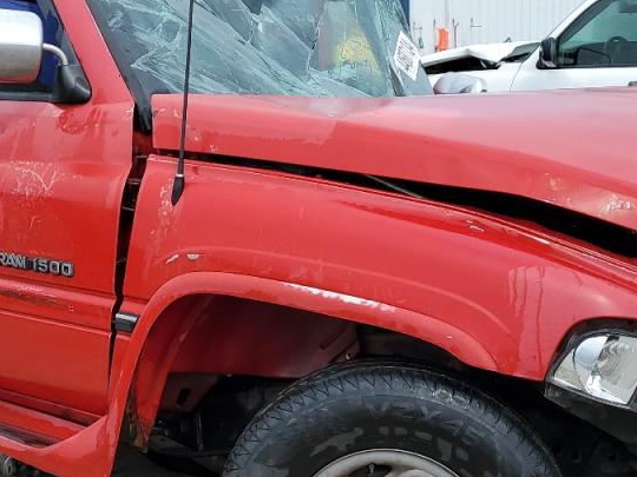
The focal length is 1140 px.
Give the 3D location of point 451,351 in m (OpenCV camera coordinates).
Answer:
(0.29, 0.25, 2.56)

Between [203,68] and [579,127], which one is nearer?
[579,127]

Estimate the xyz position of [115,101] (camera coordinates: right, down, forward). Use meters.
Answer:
(-0.55, -0.37, 3.11)

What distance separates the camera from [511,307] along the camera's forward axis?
8.21 feet

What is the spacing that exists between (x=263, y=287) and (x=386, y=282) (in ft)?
0.98

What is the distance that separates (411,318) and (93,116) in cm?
112

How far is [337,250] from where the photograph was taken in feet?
8.71

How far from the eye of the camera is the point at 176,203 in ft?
9.51

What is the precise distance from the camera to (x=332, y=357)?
310cm

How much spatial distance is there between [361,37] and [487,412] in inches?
67.7

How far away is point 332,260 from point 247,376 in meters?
0.75

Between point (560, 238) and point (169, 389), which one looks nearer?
point (560, 238)

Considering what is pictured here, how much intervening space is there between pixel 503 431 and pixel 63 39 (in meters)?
1.74

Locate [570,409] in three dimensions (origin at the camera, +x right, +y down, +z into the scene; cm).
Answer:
(55, 37, 254)

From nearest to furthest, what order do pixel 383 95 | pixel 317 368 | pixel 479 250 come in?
pixel 479 250 → pixel 317 368 → pixel 383 95

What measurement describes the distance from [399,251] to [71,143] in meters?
1.07

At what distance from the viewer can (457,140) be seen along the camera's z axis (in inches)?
104

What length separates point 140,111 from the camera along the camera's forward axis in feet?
10.1

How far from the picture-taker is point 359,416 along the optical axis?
2.66 m

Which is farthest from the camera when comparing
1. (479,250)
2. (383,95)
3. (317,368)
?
(383,95)

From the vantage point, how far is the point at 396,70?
4.03m

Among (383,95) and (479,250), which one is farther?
(383,95)

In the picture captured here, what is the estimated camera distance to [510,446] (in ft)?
8.47
